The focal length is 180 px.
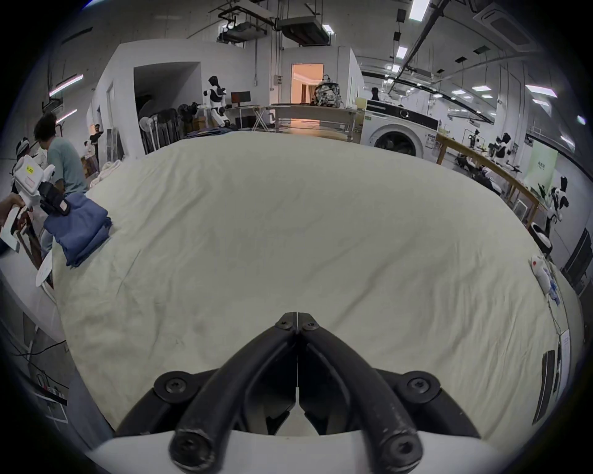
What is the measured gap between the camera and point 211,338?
0.140m

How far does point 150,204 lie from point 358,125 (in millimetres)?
1528

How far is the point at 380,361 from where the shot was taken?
12.5 cm

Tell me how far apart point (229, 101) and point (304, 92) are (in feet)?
9.300

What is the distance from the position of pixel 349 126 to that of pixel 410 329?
1.598 m

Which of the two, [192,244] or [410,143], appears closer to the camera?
[192,244]

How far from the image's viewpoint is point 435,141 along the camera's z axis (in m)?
0.916

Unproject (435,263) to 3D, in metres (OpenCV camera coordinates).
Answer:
(0.207, 0.040, 0.206)

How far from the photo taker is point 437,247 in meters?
0.231

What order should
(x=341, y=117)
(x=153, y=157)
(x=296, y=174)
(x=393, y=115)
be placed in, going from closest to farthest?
1. (x=296, y=174)
2. (x=153, y=157)
3. (x=393, y=115)
4. (x=341, y=117)

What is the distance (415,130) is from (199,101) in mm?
5018

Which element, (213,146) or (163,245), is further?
(213,146)

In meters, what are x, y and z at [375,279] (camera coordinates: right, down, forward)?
(0.094, 0.051, 0.193)

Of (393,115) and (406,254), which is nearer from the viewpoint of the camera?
(406,254)

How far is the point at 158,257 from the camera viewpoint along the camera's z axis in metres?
0.201

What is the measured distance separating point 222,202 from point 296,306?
0.236 m

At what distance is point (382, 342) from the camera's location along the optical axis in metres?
0.139

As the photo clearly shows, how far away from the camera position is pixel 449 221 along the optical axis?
29.0cm

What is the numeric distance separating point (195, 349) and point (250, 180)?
1.112 feet

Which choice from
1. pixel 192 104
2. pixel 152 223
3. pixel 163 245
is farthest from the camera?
pixel 192 104

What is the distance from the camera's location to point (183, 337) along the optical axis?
5.31 inches

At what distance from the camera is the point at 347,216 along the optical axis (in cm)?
28.3

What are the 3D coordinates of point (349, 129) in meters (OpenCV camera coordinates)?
(0.468, -0.955, 1.328)
